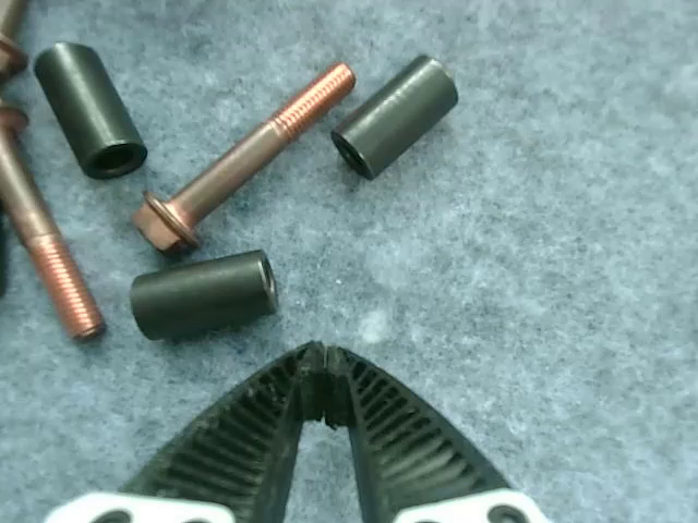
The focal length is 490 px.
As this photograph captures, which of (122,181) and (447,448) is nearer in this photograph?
(447,448)

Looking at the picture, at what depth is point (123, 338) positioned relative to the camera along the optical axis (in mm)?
136

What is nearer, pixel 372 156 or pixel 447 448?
pixel 447 448

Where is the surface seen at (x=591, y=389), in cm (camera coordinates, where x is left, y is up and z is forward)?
(-6.4, -3.5, 13.6)

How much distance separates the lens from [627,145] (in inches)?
5.75

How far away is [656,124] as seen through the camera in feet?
0.484

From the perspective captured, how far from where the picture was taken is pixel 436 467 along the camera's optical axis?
8.5cm

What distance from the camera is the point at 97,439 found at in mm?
132

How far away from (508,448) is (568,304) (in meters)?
0.043

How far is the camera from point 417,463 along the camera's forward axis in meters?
0.086

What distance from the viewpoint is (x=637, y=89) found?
149 millimetres

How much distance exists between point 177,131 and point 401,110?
0.220ft

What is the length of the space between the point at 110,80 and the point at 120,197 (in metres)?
0.033

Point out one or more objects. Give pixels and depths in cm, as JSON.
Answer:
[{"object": "slanted bolt", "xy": [245, 147], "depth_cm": 13.6}]

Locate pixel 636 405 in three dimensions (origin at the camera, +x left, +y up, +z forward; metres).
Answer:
(-0.076, -0.040, 0.136)

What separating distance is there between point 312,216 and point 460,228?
0.043m

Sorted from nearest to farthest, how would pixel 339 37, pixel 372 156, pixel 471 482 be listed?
1. pixel 471 482
2. pixel 372 156
3. pixel 339 37

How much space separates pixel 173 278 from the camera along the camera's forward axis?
0.125m
